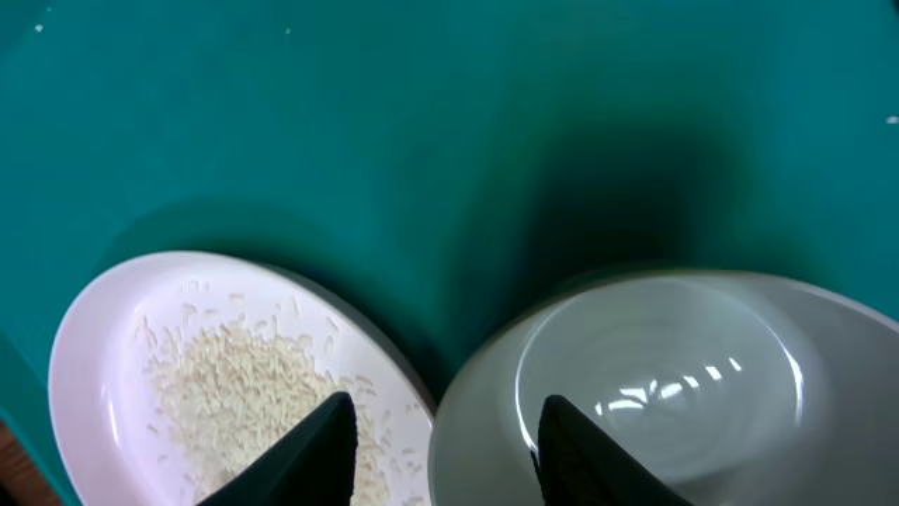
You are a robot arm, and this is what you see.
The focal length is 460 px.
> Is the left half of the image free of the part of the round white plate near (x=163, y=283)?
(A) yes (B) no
B
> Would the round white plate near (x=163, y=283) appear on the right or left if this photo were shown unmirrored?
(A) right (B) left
B
